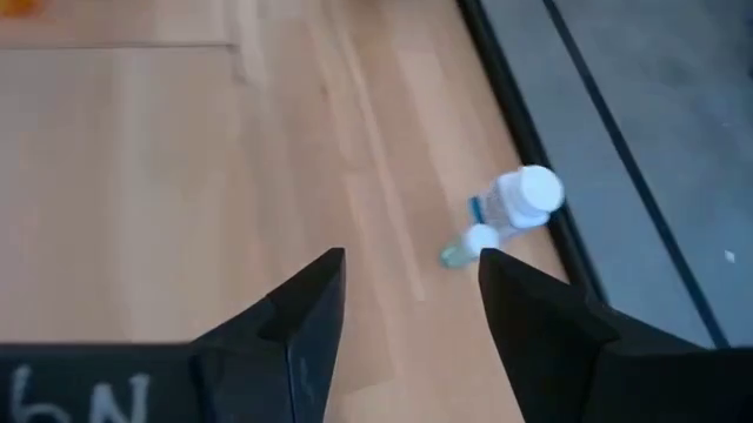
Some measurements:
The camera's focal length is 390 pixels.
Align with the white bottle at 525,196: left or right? right
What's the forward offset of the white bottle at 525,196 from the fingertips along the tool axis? 18.7 centimetres
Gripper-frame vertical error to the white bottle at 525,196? down: 4.0 centimetres
